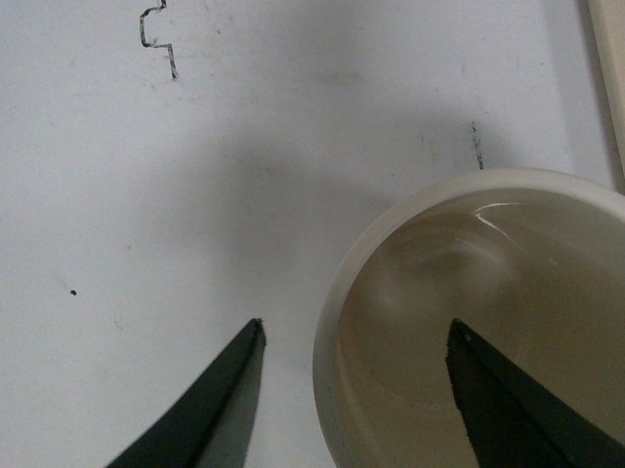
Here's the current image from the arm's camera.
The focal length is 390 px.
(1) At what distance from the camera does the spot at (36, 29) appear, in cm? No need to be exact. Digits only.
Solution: 19
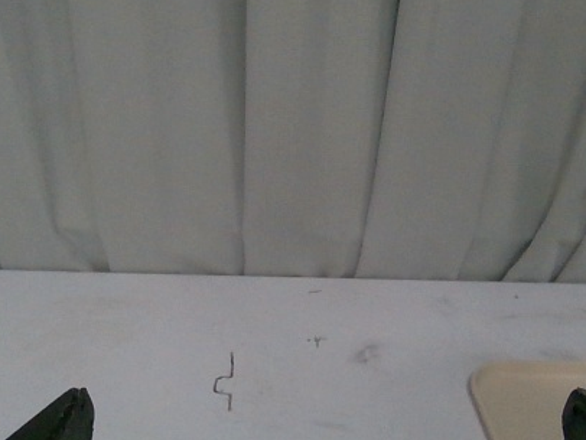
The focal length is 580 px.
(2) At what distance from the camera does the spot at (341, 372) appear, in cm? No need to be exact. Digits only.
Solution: 49
